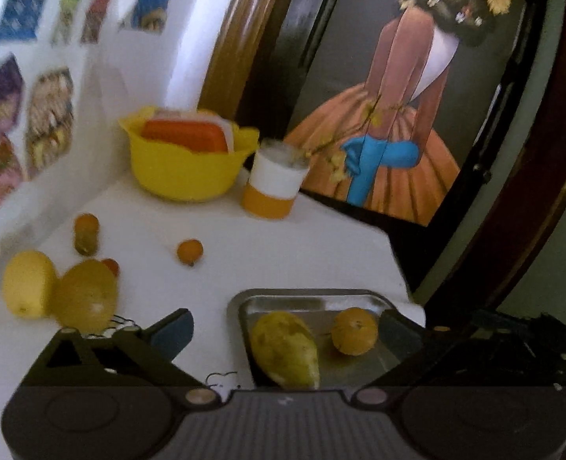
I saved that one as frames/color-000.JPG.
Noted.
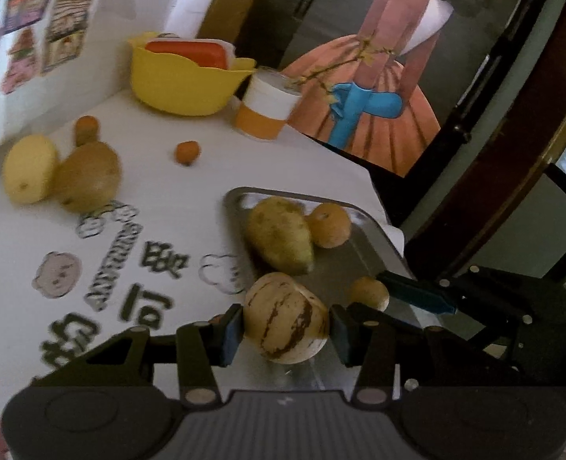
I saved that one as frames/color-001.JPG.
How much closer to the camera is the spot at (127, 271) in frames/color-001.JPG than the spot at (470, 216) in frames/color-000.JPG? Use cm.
73.6
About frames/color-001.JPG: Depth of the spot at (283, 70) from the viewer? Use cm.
71.2
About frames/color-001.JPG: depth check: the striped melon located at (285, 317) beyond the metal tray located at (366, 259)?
No
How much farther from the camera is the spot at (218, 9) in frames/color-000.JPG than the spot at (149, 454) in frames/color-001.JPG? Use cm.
37.1
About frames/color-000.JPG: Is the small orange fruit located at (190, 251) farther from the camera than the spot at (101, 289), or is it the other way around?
small orange fruit located at (190, 251)
